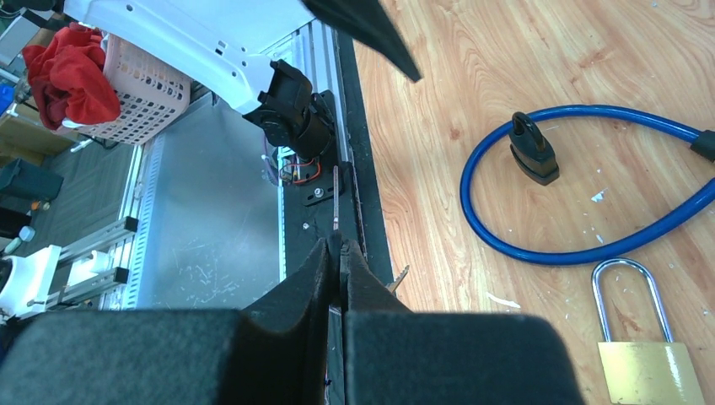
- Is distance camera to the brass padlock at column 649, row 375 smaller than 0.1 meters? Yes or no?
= no
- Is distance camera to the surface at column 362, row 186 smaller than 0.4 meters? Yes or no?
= no
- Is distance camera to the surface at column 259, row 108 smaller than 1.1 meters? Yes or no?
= yes
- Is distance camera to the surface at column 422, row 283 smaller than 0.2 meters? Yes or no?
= no
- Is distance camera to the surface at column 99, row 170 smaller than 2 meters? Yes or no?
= no
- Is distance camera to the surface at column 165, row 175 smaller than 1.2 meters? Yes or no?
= yes
